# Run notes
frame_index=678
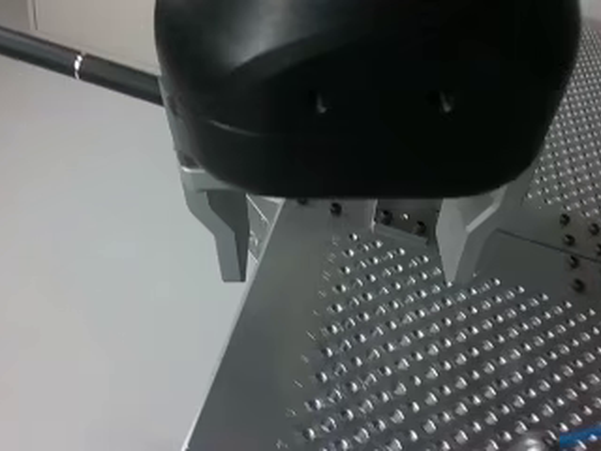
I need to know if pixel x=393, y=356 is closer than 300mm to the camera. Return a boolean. False
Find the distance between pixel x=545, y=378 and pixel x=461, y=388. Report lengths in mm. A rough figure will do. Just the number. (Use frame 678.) 69
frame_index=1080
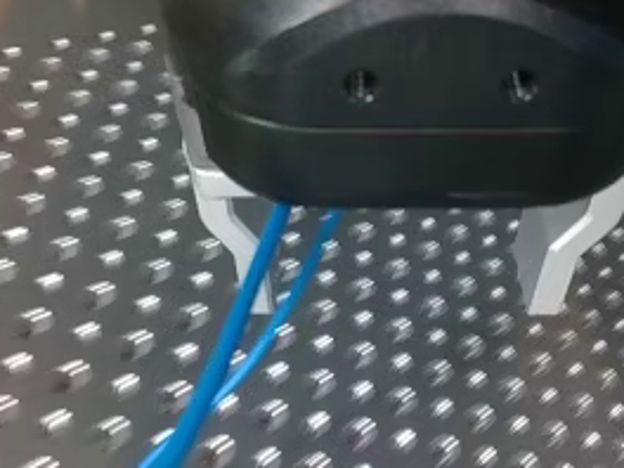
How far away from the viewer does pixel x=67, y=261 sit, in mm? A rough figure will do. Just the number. 223
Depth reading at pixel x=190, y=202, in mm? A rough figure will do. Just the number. 256
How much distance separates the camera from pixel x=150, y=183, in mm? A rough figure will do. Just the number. 255
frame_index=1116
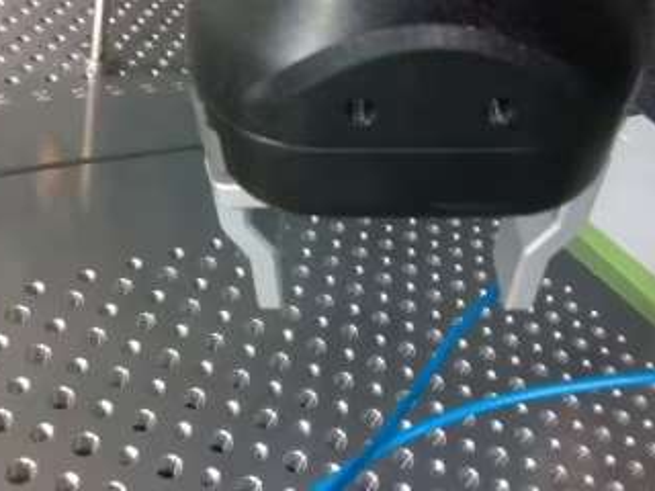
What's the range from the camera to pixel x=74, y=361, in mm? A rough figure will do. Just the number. 229
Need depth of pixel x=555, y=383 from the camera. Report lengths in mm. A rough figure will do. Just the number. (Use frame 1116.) 284
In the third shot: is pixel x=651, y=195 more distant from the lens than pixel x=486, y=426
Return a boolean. True
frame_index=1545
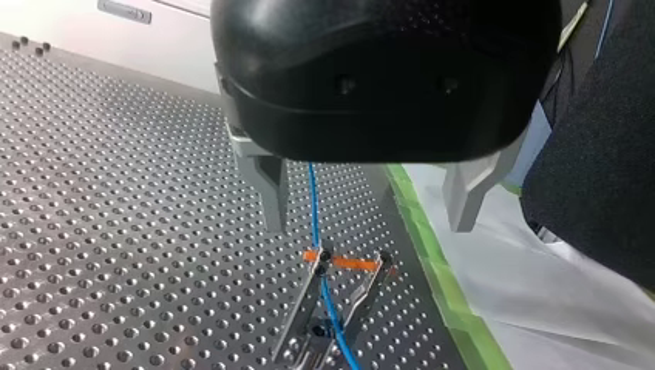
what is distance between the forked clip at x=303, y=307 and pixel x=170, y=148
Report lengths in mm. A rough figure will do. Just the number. 429
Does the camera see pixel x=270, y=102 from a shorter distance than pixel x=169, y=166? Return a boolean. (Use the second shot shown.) True
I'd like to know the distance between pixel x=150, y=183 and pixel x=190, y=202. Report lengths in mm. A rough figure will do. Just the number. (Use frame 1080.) 15
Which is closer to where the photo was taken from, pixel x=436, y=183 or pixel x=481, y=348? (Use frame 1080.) pixel x=436, y=183
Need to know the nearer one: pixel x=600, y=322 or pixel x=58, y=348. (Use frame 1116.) pixel x=58, y=348
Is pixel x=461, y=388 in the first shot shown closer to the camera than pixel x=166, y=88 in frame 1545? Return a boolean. True
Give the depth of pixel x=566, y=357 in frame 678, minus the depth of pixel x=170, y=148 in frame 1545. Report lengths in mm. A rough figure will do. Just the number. -150
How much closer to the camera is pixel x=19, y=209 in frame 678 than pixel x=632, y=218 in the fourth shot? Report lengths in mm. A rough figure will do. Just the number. 209
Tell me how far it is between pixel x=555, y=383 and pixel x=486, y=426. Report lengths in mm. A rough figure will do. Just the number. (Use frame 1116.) 43
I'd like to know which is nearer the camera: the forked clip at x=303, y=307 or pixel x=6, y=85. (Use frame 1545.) forked clip at x=303, y=307
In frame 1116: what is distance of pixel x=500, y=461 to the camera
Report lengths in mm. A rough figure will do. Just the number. 261
